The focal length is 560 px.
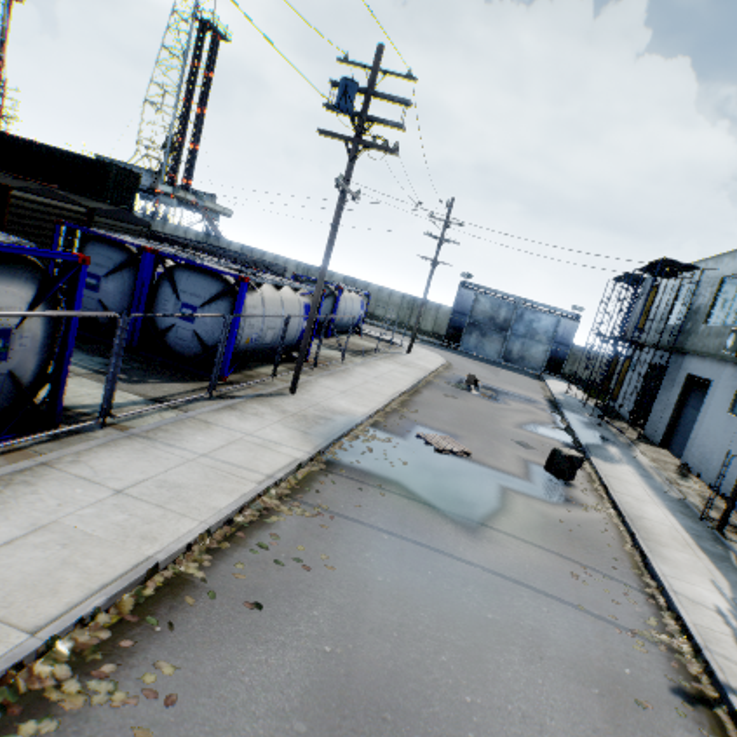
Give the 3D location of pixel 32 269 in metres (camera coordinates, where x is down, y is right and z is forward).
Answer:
(-1.45, -5.00, 8.91)

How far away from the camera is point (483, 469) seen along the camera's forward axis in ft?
50.3

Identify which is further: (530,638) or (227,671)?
(530,638)

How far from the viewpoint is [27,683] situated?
4.98 meters

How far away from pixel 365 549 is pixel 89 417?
5934 millimetres

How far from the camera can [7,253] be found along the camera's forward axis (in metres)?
8.49

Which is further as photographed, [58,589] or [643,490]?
[643,490]

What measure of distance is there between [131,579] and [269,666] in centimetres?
190

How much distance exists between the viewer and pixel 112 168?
35.0m

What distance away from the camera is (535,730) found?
5824 millimetres

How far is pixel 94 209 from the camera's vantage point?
21415 mm

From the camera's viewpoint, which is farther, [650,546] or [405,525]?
[650,546]

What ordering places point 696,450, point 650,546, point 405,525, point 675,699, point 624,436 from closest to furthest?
point 675,699 → point 405,525 → point 650,546 → point 696,450 → point 624,436

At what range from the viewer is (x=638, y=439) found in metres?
27.4

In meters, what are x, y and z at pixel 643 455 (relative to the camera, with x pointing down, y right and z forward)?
(3.87, 12.12, 23.36)

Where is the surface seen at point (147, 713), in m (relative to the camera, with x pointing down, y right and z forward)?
(3.09, -1.95, 4.97)

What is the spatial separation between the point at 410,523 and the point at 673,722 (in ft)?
17.0

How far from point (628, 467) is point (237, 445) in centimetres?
1506

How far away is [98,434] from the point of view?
33.8ft

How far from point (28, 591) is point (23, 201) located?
1652 cm

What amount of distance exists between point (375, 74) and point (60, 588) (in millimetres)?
14460

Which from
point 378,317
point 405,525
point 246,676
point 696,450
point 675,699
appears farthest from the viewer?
point 378,317

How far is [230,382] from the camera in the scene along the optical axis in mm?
16458
